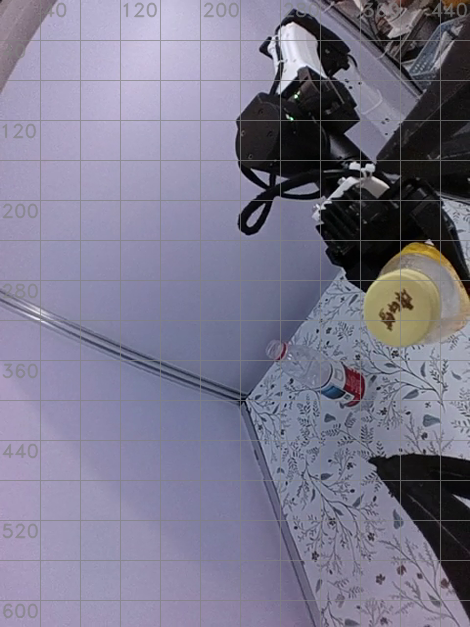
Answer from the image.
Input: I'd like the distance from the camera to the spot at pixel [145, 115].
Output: about 61.7 centimetres
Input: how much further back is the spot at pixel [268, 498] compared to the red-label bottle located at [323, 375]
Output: about 16.1 centimetres
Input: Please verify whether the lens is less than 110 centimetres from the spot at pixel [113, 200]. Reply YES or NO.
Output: YES
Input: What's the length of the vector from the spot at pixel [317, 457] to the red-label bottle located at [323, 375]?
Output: about 21.0 centimetres
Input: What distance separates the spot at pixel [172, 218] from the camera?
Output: about 73.3 centimetres
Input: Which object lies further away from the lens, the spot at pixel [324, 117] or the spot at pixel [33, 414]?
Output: the spot at pixel [33, 414]
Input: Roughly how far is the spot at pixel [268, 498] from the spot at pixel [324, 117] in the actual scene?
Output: about 71.1 centimetres
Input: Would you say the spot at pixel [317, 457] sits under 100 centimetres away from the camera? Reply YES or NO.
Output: YES
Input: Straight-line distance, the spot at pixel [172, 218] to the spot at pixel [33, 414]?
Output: about 50.9 centimetres
